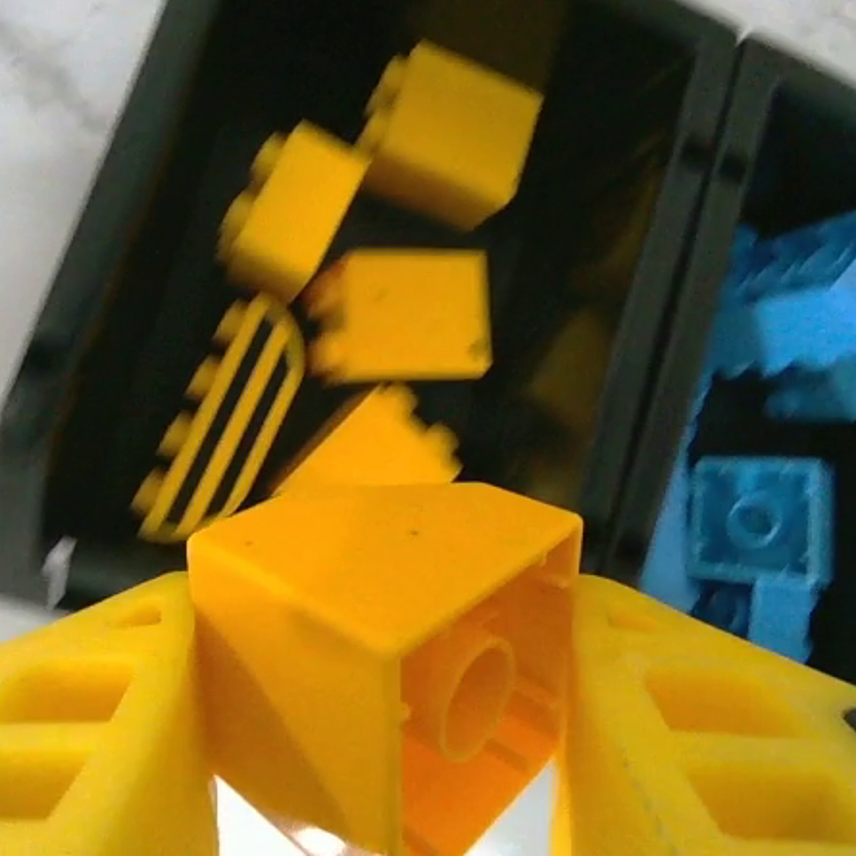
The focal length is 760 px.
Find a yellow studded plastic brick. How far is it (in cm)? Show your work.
Location: (449, 125)
Endpoints: (369, 104), (521, 169)
Apparent span = √((521 - 369)² + (169 - 104)²) = 165 px
Physical span ≈ 4.7 cm
Distance = focal length · physical span / apparent span = 760 · 4.7 / 165 = 21.6 cm
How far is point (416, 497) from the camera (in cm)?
10.1
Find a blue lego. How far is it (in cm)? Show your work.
Location: (760, 510)
Endpoints: (758, 577), (763, 458)
Apparent span = √((763 - 758)² + (577 - 458)²) = 119 px
Physical span ≈ 3.3 cm
Distance = focal length · physical span / apparent span = 760 · 3.3 / 119 = 21.1 cm
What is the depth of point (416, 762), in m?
0.090
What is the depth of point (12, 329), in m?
0.207
